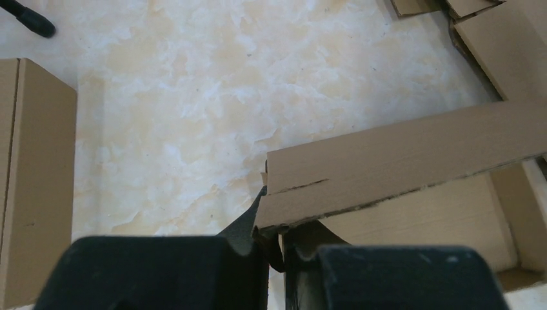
> Which object, point (298, 207) or point (422, 232), has more distance to the camera? Tell me briefly.
Point (422, 232) is deeper.
> What's the spatial distance between point (478, 103) and point (62, 252)? Tell me briefly.
Straight line: 16.3 in.
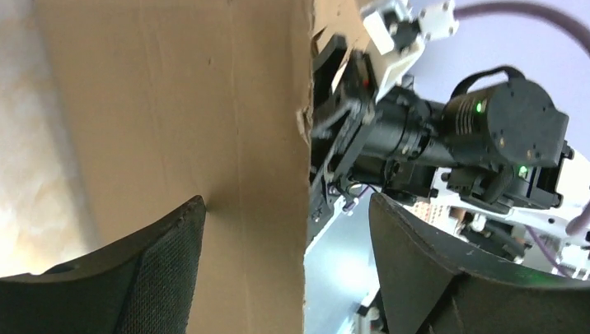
> Which object, point (203, 209) or point (383, 113), has more distance to the camera? Tell me briefly.
Point (383, 113) is deeper.
> What's the spatial distance between point (383, 113) and point (115, 257)? Tell me briefly.
Straight line: 9.2 in.
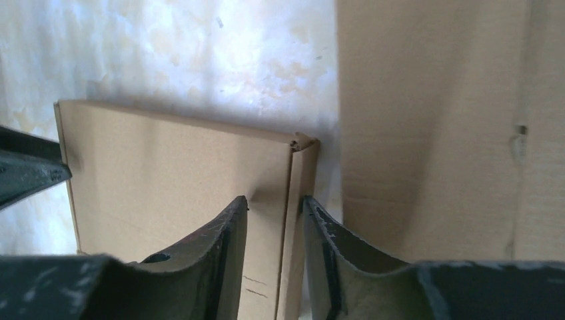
> Which object, point (337, 289) or point (374, 19), has more distance to the camera? Tell me briefly.
Point (374, 19) is deeper.
> What's the spatial distance between point (41, 32) and point (374, 19)? Tell me briefly.
Straight line: 11.6 in.
